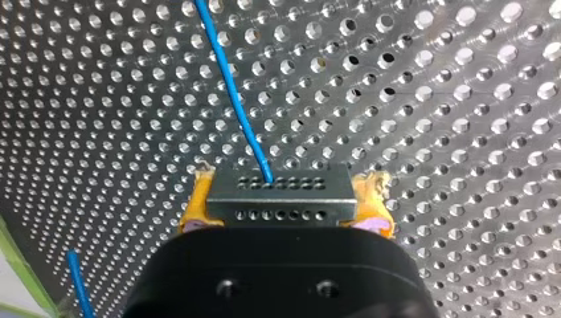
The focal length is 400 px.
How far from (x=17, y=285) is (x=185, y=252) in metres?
0.658

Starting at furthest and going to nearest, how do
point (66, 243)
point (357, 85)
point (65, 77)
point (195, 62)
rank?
point (66, 243) > point (65, 77) > point (195, 62) > point (357, 85)

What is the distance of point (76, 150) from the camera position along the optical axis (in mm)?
370

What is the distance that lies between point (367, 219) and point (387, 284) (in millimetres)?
44

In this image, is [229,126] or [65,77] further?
[65,77]

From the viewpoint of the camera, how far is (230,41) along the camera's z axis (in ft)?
0.835

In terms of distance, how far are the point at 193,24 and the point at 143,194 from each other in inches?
6.97

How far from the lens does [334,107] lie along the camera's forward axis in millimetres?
252

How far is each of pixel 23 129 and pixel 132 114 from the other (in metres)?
0.143

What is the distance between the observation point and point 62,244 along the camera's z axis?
0.475 meters

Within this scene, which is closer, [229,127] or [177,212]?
[229,127]

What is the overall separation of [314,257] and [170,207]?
1.012ft

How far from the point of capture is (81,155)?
1.217ft

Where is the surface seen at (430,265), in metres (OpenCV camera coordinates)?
(0.111, 0.075, 0.291)

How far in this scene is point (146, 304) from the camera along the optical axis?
71 millimetres

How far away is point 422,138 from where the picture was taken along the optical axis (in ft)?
0.793

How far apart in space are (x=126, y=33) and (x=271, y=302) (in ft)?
0.860

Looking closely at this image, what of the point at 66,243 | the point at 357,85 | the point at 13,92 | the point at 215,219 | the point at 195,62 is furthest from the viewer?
the point at 66,243

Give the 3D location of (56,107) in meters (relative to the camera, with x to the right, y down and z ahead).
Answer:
(-0.195, -0.049, 0.348)

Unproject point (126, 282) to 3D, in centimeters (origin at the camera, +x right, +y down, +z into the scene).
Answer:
(-17.9, 14.0, 46.7)

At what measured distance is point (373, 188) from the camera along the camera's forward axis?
12.8 centimetres

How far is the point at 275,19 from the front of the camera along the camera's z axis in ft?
0.773

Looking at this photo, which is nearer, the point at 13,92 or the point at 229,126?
the point at 229,126
